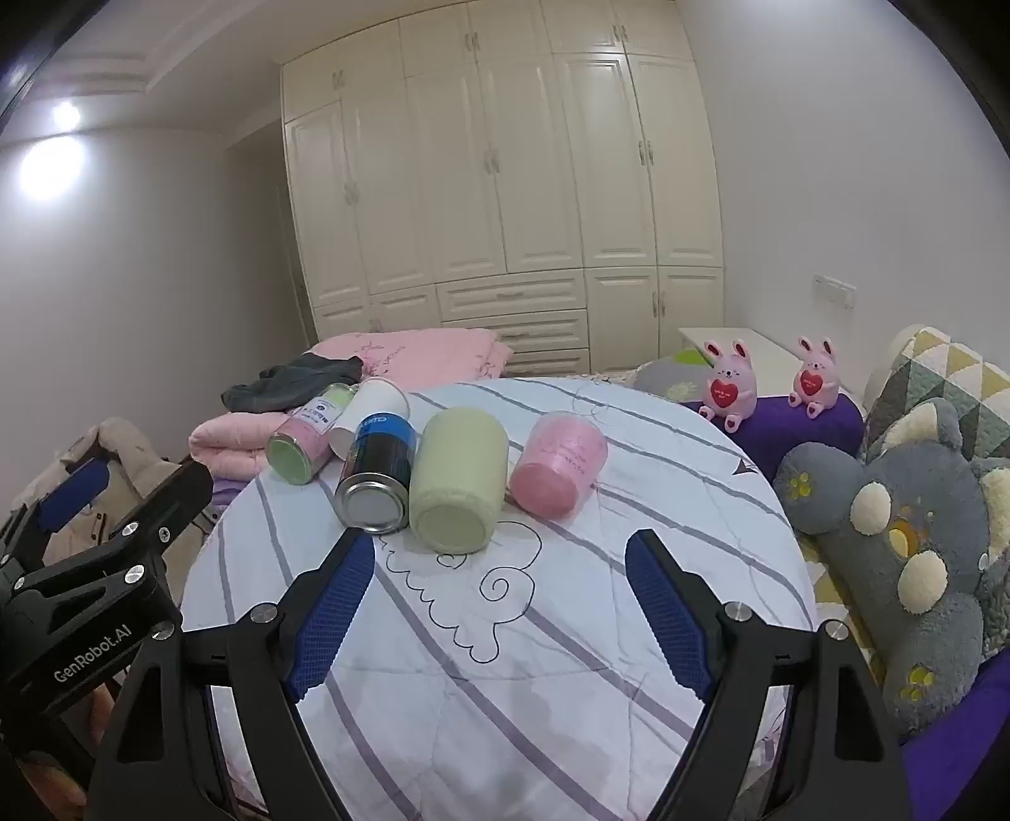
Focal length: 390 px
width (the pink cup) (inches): 2
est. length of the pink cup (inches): 3
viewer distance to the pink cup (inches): 11
